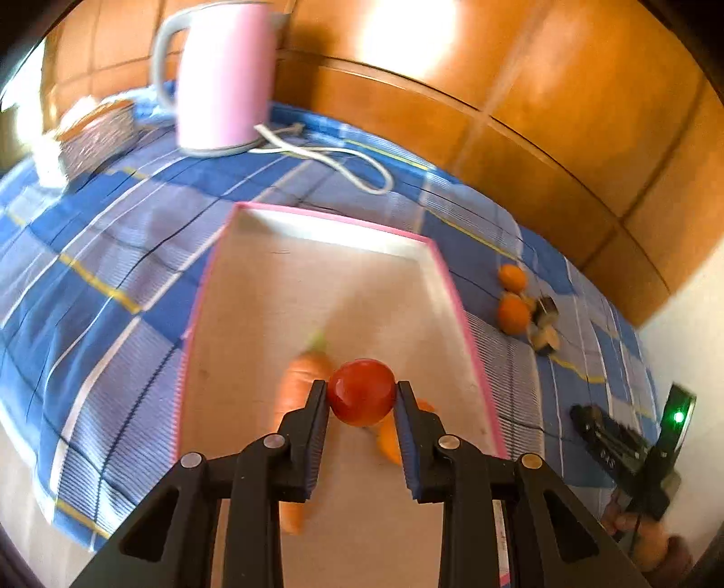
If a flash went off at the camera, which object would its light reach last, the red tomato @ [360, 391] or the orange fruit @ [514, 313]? the orange fruit
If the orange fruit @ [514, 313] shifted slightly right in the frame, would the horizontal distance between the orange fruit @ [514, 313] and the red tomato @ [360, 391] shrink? no
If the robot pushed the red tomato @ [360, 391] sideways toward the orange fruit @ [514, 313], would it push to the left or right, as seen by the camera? right
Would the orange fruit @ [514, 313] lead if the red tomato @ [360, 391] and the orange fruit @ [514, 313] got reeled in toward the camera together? no
